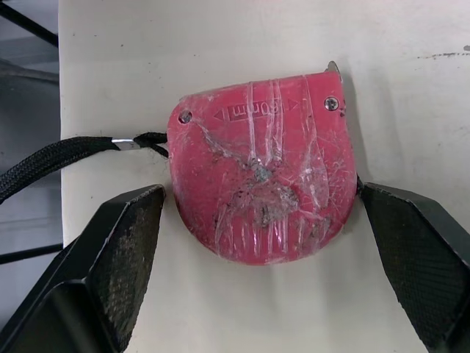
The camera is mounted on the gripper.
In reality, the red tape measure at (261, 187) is 57 millimeters wide.
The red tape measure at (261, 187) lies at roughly 86 millimeters from the camera.
